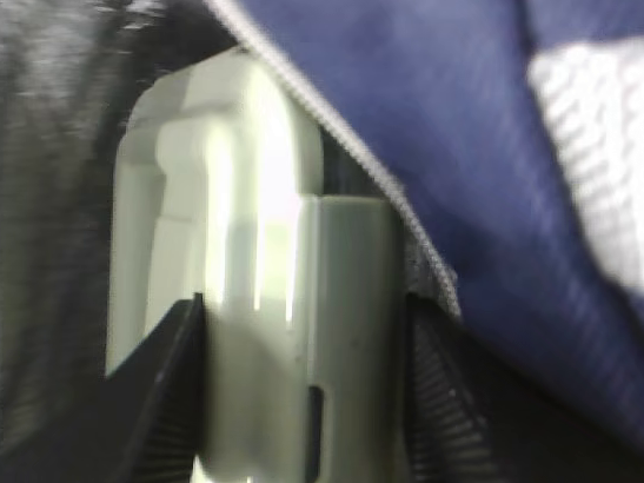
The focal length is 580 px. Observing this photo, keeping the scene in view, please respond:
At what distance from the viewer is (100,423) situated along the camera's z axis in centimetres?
7.4

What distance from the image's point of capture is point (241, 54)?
0.111 meters

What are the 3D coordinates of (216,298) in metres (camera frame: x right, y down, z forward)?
(-0.019, 0.010, 0.105)

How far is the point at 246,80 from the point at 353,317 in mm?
49

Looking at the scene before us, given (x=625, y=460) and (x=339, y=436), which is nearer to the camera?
(x=625, y=460)

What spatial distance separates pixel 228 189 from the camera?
10.4 centimetres

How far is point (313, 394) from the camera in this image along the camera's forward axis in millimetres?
96

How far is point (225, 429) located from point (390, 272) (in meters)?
0.040

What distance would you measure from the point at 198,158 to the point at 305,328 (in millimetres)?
42

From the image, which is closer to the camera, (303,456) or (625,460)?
(625,460)

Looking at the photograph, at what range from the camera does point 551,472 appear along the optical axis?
0.210 ft

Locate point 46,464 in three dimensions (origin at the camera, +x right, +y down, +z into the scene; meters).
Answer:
(-0.030, 0.024, 0.065)

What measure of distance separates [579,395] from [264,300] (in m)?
0.050

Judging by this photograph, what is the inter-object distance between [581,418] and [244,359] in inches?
2.07

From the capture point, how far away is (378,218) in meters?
0.102

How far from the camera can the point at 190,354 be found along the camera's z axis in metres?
0.096

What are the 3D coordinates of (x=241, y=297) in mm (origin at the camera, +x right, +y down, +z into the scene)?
(-14, 10, 102)

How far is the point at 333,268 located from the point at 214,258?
23mm

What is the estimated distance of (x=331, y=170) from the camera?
10.3 cm

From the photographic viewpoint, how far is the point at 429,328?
100mm

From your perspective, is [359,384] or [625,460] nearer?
[625,460]
